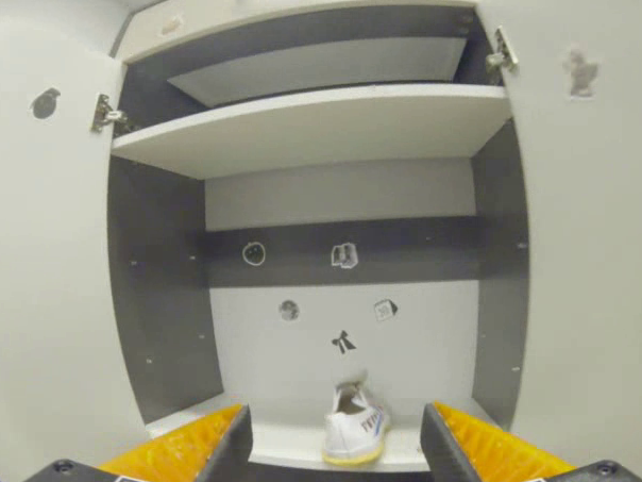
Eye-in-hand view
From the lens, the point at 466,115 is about 319 millimetres away.
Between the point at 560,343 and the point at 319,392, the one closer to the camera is the point at 560,343.
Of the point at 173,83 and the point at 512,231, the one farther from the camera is the point at 173,83.
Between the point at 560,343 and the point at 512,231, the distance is 172 millimetres.
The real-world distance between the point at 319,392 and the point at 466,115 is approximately 527 millimetres.
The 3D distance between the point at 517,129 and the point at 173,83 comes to 462 millimetres.
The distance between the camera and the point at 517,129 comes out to 266 millimetres.
